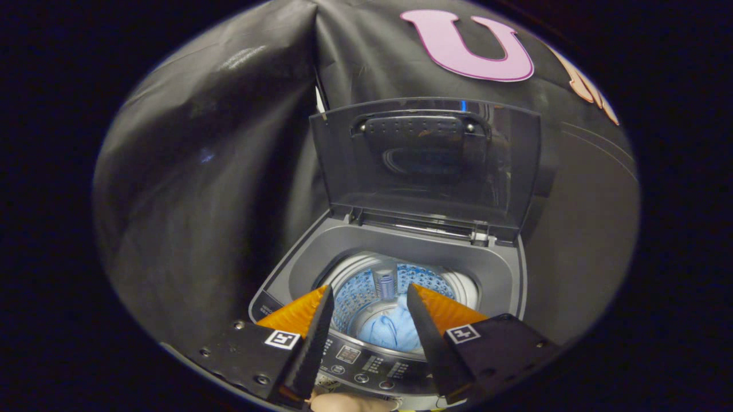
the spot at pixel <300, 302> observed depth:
11 centimeters
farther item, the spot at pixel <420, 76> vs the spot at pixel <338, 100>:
the spot at pixel <338, 100>
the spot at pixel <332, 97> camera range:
40 centimeters
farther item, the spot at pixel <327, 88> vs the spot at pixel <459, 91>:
the spot at pixel <327, 88>
